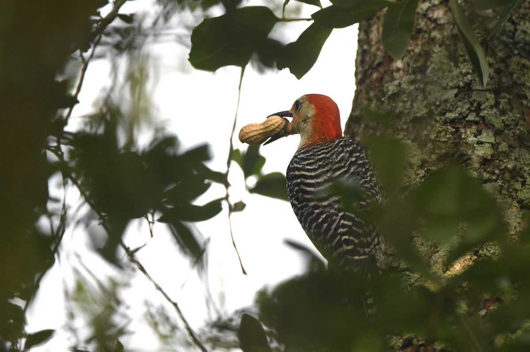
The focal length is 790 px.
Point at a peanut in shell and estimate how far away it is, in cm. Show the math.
Pixel: (262, 130)
Endpoints: (239, 139), (288, 119)
Span in pixels = sqrt((288 - 239)^2 + (139 - 119)^2) = 53 px
Real span: about 4.5 cm
Distance = focal length * real span / span in pixels = 790 * 4.5 / 53 = 67.1 cm
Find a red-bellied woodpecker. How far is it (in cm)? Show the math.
Pixel: (322, 175)
Endpoints: (304, 95), (358, 283)
Span in pixels = sqrt((358 - 304)^2 + (283 - 95)^2) = 196 px
Real span: about 14.4 cm
Distance = focal length * real span / span in pixels = 790 * 14.4 / 196 = 58.0 cm
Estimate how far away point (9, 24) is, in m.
0.307
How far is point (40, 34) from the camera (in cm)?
30.9
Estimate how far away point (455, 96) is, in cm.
52.2
